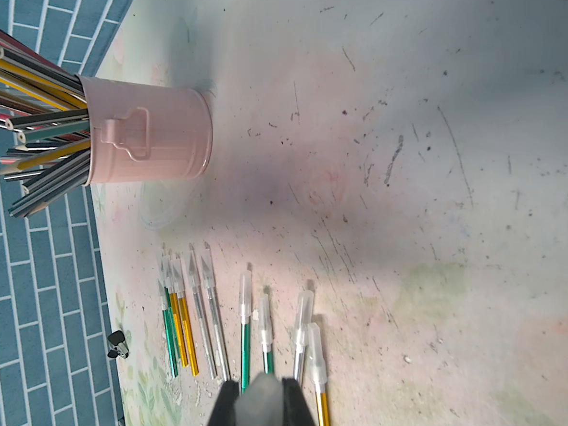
How much further away from here is point (110, 286) than the row wear whitish caps near (302, 308) (cm)? Round it. Number only. 41
What's the range from the camera to point (532, 352) (cm)? Round it. Number only. 16
Say whether the pink cup near (156, 138) is located less than 12 cm from the camera that shot this. No.
What is the depth value of point (158, 398) (cm)? Round it. Number only. 53
How far is point (158, 398) away from the row wear whitish caps near (302, 308) (cm)? Round it. Number only. 41
How far would I have to move to get from the pink cup near (156, 138) to point (107, 110) in a straight line (cm)? Round it. Number only. 5
Report the depth value at point (203, 236). Report lengths in cm. Round it. Number only. 37
Check if point (332, 27) is closer to camera than point (437, 1). No.
